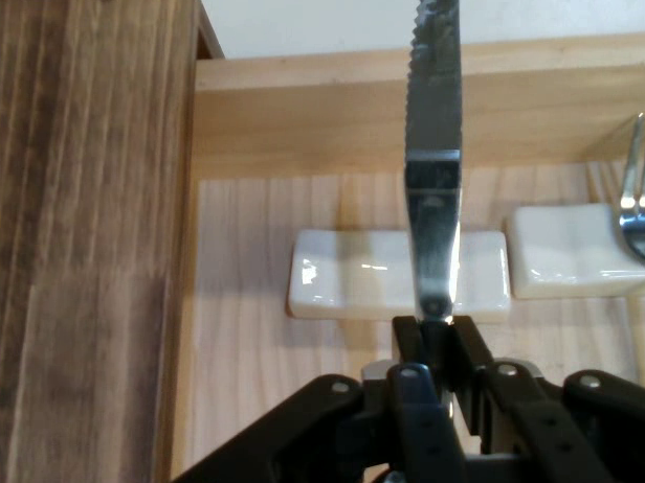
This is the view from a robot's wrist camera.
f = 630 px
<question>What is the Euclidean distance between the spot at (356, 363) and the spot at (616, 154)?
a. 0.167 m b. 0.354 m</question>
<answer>a. 0.167 m</answer>
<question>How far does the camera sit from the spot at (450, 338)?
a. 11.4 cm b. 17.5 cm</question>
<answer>b. 17.5 cm</answer>
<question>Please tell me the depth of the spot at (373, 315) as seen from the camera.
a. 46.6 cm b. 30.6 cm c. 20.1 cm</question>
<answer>b. 30.6 cm</answer>
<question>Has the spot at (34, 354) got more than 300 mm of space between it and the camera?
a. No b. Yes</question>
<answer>a. No</answer>
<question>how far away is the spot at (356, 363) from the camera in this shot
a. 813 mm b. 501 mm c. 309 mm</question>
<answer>c. 309 mm</answer>
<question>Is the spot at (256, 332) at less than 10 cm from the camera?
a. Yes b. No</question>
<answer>b. No</answer>
